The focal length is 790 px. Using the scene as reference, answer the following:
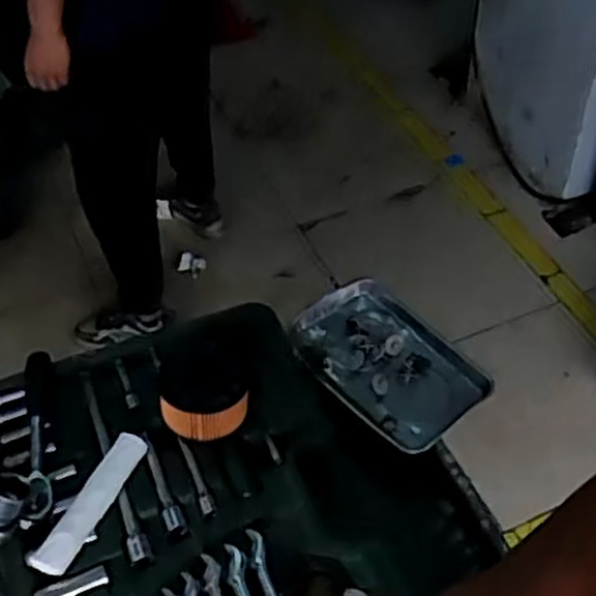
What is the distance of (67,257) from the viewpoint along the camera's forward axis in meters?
2.309

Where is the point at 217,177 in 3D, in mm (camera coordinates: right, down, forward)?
(-228, -352, 2416)

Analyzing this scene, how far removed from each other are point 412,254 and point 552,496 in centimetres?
104.5

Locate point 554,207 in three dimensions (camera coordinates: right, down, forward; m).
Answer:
(0.808, -0.284, 2.425)

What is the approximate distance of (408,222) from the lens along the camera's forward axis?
251.1cm

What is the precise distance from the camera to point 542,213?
2404 millimetres

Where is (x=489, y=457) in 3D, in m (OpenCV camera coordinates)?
(0.436, 0.362, 1.721)

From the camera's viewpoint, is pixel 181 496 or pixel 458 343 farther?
pixel 458 343

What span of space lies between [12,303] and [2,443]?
1415mm

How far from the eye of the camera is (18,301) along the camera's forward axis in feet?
7.164

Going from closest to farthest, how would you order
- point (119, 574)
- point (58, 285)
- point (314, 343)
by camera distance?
point (119, 574), point (314, 343), point (58, 285)

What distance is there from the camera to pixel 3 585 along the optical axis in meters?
0.713

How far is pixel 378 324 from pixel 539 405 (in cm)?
102.6

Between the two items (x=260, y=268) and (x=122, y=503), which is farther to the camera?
(x=260, y=268)

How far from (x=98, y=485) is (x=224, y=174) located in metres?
1.760

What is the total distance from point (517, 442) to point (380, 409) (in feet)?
3.213

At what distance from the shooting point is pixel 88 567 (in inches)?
28.70

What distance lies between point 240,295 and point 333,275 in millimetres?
291

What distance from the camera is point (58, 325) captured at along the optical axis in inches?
86.67

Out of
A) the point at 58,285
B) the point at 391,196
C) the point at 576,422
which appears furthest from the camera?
the point at 391,196

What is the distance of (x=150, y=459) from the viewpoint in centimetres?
80.5

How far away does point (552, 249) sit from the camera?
2.288 m

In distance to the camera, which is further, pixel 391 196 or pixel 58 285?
pixel 391 196
